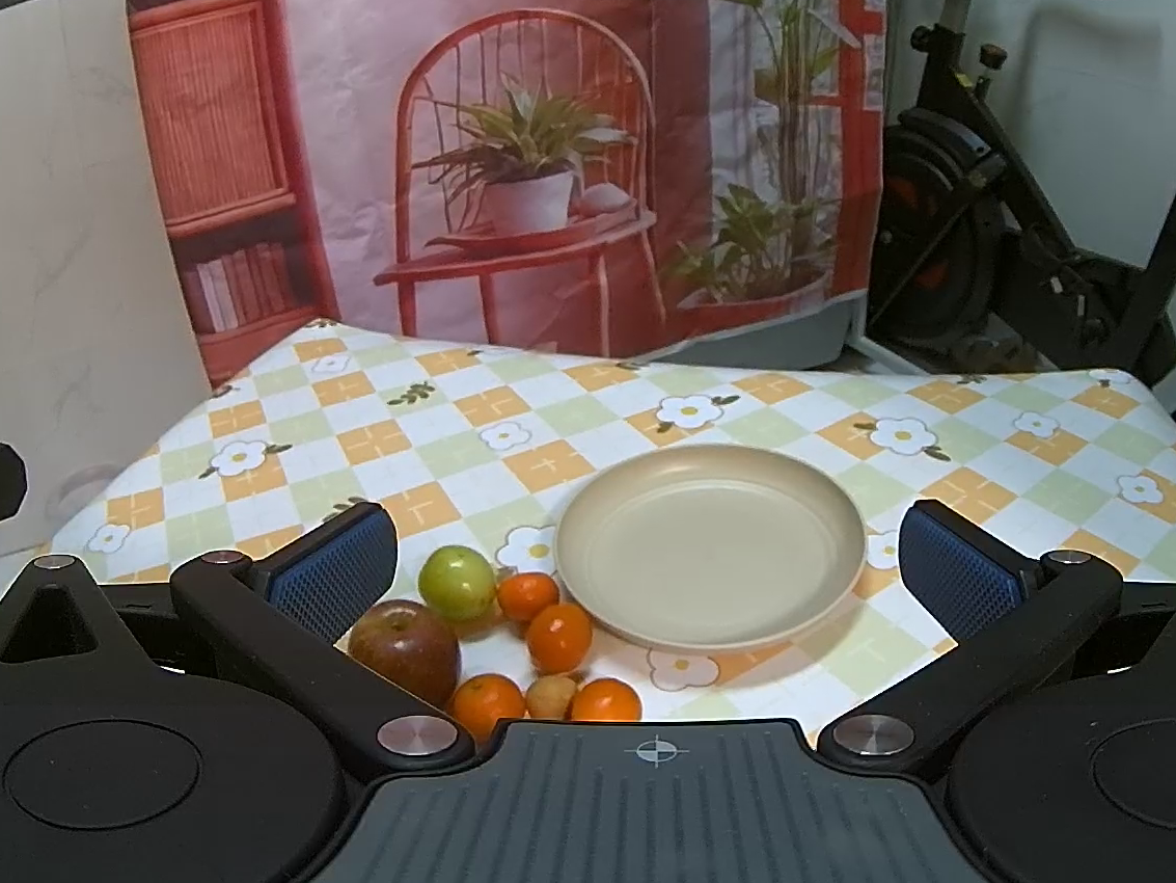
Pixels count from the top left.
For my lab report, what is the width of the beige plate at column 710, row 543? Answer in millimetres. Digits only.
195
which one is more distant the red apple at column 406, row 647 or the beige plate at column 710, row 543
beige plate
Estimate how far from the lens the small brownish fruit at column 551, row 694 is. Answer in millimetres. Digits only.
363
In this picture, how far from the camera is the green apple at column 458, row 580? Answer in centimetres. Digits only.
42.5
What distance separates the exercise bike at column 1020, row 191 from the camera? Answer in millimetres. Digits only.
1288
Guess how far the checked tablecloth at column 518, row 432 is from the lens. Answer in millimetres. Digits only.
635
